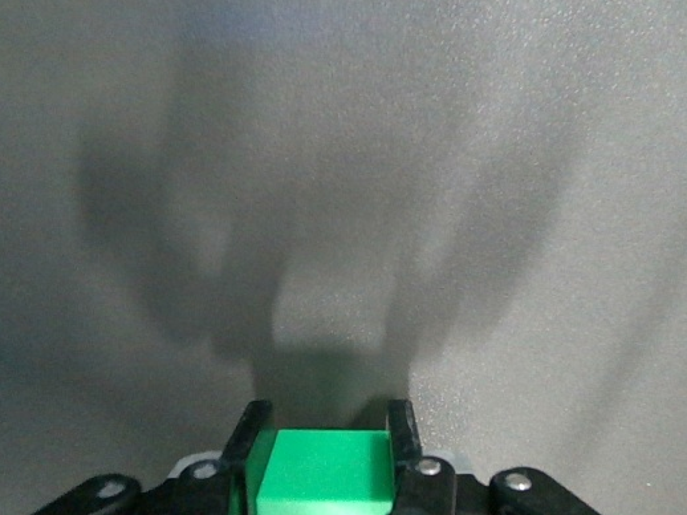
1. Give me the range from the camera to the spot at pixel [249, 194]. Report lengths in cm. A rough figure will do.
~16 cm
2. What's the camera's distance to the green cube @ [321, 491], in cm? A rough figure will do.
~12 cm
3. What is the depth value of the spot at pixel [277, 220], in cm? A rough figure will do.
~16 cm
4. From the camera's viewpoint, is the spot at pixel [94, 84] closer in than the spot at pixel [297, 404]? Reply YES or NO.
YES
